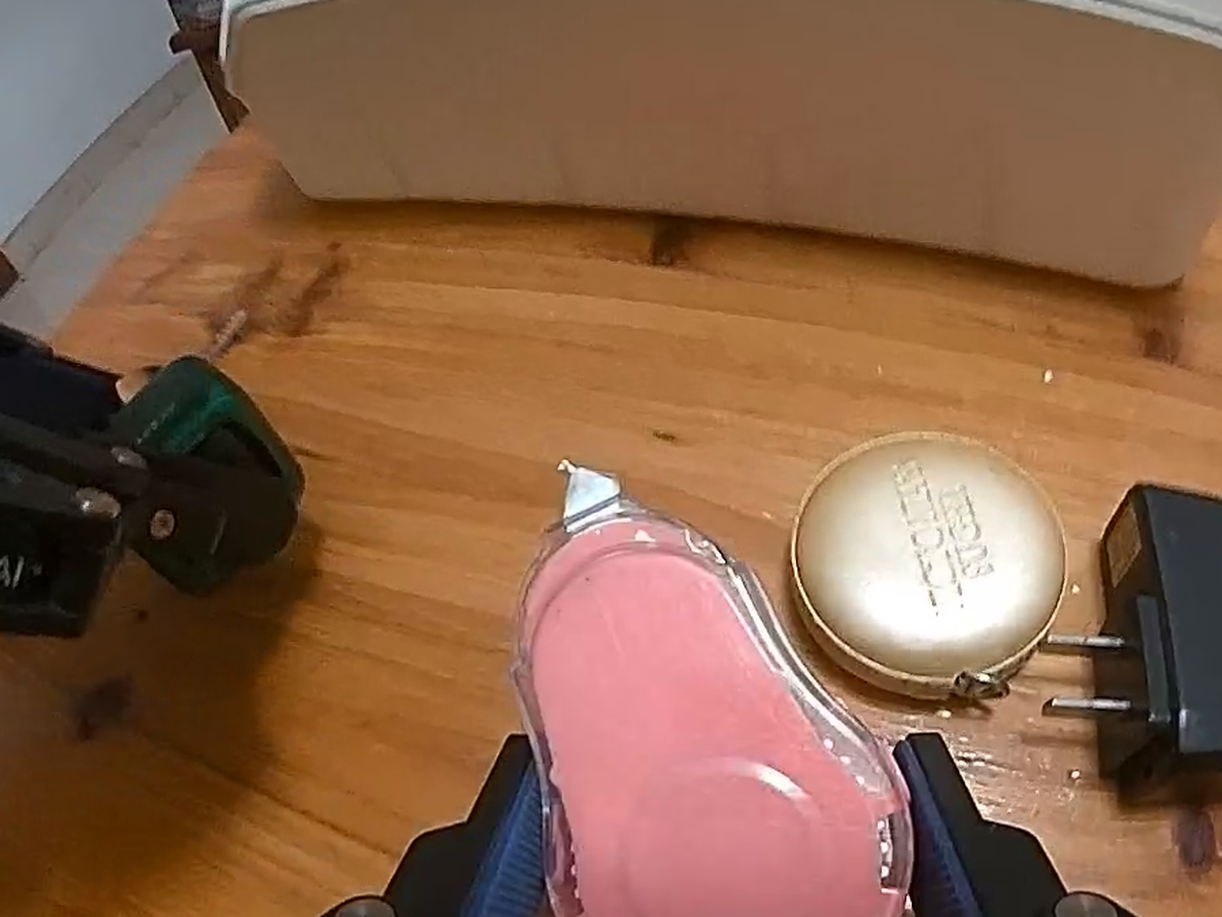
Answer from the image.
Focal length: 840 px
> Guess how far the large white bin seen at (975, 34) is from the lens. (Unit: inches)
about 5.7 inches
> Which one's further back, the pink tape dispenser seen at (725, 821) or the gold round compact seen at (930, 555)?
the gold round compact
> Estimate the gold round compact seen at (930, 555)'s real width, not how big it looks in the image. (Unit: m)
about 0.050 metres
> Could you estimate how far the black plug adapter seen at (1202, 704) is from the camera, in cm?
about 11.7 centimetres
